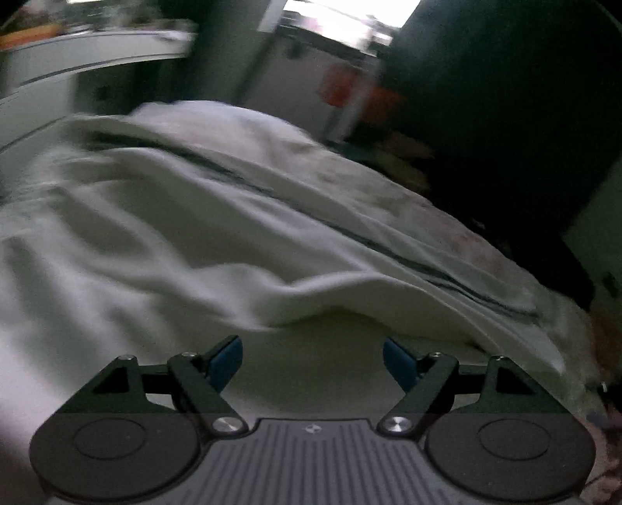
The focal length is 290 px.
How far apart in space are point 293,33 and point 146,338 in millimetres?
1894

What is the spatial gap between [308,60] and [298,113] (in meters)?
0.353

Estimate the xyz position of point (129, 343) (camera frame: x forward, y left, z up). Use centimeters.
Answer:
(16.6, 13.1, -5.2)

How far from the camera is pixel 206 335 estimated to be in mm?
190

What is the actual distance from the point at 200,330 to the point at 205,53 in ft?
6.109

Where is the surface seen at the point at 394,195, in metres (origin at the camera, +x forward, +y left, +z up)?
(0.444, -0.124, 0.118)

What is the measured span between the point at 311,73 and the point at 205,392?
1839 millimetres

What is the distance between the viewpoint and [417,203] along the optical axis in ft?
1.425

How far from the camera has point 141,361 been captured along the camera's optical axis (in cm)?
16.3

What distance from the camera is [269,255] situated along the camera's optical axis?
24.5 centimetres

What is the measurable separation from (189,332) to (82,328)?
0.084 meters

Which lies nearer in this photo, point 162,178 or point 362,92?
point 162,178

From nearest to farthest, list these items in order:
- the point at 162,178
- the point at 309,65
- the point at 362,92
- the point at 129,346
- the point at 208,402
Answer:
1. the point at 208,402
2. the point at 129,346
3. the point at 162,178
4. the point at 362,92
5. the point at 309,65

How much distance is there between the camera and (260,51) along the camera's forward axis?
1.408m

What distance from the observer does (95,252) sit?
20.0 cm

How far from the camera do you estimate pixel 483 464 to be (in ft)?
0.132

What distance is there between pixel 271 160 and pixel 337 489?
44.8 cm

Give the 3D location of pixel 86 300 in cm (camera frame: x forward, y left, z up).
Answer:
(16.6, 17.4, -2.4)

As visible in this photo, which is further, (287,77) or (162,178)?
(287,77)

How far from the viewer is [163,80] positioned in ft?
4.354

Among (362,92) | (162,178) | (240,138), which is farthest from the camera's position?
(362,92)

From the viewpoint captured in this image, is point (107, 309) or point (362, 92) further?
point (362, 92)

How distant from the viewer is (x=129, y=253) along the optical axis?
21.1 centimetres
